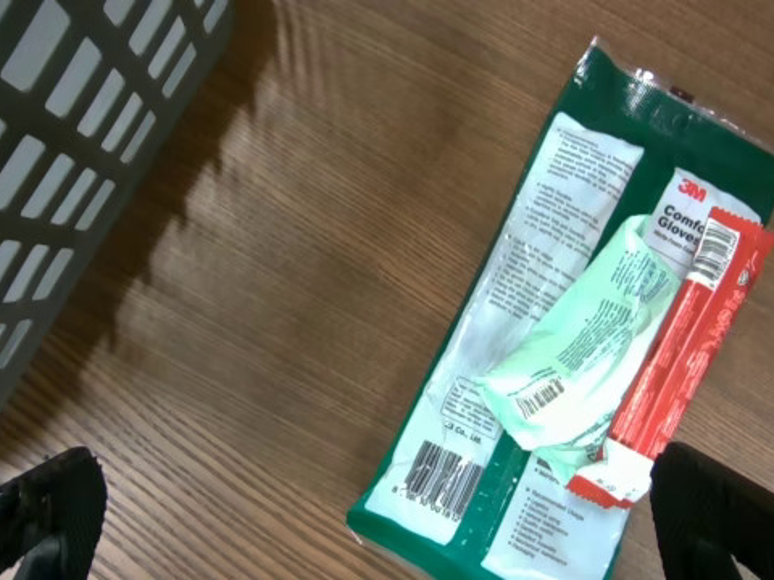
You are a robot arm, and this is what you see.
fingertip distance (the green packet @ (468, 508))	19.7 centimetres
the grey basket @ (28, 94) sideways correction	Left 11.4 centimetres
the grey basket approach-axis distance ahead of gripper	10.8 centimetres
